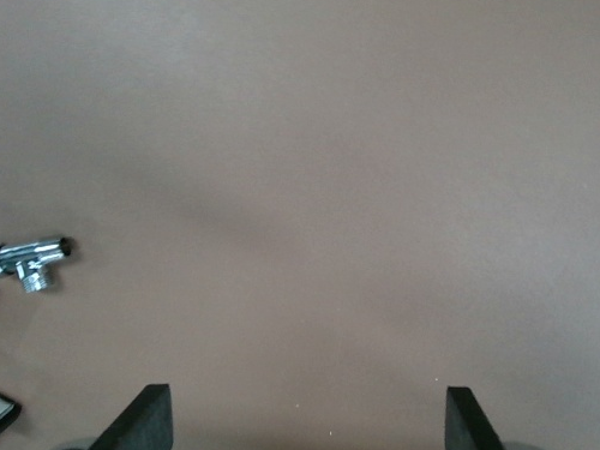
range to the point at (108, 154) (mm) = 357
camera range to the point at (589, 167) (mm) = 328
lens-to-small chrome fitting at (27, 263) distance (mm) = 352
